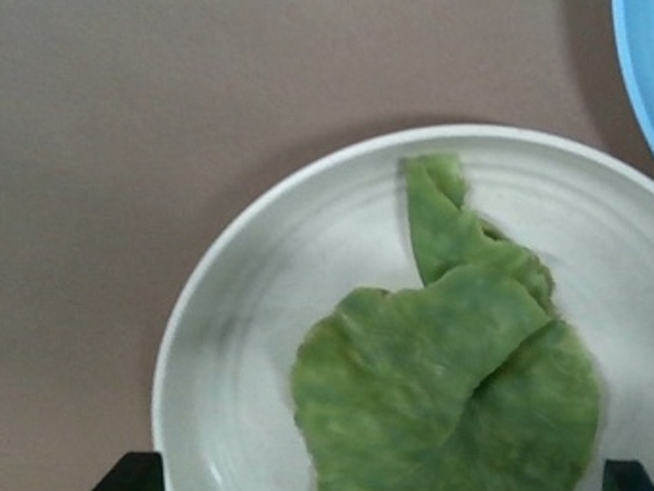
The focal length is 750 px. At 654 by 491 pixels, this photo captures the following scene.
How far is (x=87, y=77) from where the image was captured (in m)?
0.250

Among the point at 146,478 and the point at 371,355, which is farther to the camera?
the point at 371,355

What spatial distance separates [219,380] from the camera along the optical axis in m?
0.253

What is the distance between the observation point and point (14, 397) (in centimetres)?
28.4

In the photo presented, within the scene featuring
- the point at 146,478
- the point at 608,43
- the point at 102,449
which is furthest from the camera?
the point at 102,449

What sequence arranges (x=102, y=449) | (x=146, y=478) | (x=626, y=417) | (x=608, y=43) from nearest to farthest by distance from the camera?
(x=146, y=478) → (x=608, y=43) → (x=626, y=417) → (x=102, y=449)

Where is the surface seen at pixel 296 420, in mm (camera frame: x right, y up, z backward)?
(-9, -56, -246)

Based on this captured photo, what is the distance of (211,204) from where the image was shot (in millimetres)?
256

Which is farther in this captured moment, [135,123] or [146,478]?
[135,123]

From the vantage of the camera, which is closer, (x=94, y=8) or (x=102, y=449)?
(x=94, y=8)

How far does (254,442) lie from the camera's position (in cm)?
26.1

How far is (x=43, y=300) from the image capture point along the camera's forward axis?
0.895 ft

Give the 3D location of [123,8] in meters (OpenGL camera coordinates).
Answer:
(-0.064, 0.075, -0.243)

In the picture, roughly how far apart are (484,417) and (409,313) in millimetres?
42

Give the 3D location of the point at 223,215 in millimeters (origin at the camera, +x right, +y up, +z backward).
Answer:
(-34, 10, -257)

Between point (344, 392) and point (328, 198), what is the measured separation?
0.062 meters

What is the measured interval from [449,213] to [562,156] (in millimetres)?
38

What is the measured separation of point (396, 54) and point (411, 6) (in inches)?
0.62

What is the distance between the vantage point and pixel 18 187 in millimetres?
263

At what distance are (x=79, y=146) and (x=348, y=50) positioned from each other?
0.310 ft

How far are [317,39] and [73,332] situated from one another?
133mm

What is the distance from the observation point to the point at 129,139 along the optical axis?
0.254 metres

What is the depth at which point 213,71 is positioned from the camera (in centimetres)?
24.4
